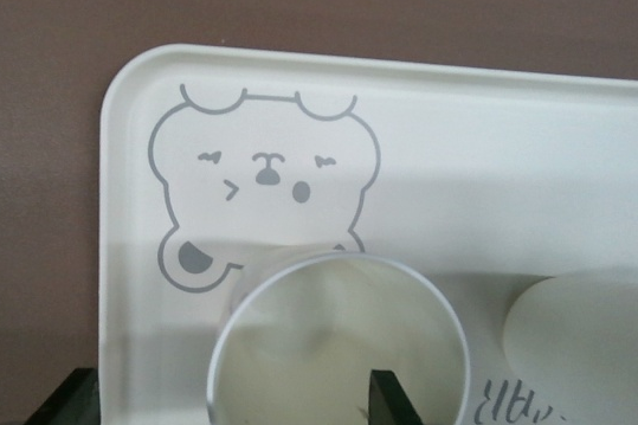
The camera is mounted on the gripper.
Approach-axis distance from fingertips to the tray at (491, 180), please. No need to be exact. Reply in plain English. Something like 63 mm.
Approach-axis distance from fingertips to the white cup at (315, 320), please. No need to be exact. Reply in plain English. Something like 43 mm.
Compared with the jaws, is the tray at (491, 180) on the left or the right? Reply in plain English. Right, as far as I can tell.
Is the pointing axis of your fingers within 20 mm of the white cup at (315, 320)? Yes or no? No.
